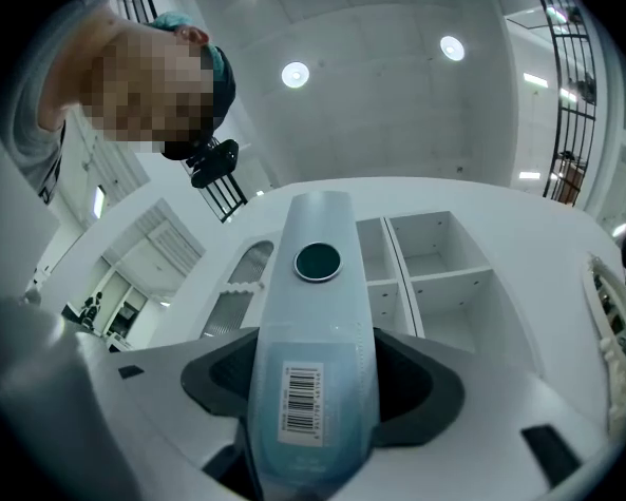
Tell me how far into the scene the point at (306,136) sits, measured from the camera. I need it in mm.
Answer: 3480mm
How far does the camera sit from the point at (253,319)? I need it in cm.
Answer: 44.3cm
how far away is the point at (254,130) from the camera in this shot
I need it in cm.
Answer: 290.5cm
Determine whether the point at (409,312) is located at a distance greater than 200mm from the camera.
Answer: Yes
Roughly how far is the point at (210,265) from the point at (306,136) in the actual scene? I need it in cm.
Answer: 375.6cm
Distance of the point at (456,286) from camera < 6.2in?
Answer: No
